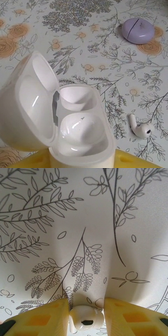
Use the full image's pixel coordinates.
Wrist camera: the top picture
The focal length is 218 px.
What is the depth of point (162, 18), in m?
0.381
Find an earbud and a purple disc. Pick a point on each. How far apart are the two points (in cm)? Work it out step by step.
Earbud: pixel (141, 128), depth ≈ 22.8 cm
Purple disc: pixel (137, 30), depth ≈ 32.2 cm
Offset in the image plane ≈ 12.8 cm
Depth offset = 32.2 - 22.8 = 9.4 cm
Total distance = sqrt(offset in the image plane^2 + depth offset^2) = sqrt(12.8^2 + 9.4^2) = 15.9 cm
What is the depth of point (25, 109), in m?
0.067
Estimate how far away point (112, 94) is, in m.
0.271
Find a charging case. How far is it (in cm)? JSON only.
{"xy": [75, 143], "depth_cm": 7.2}
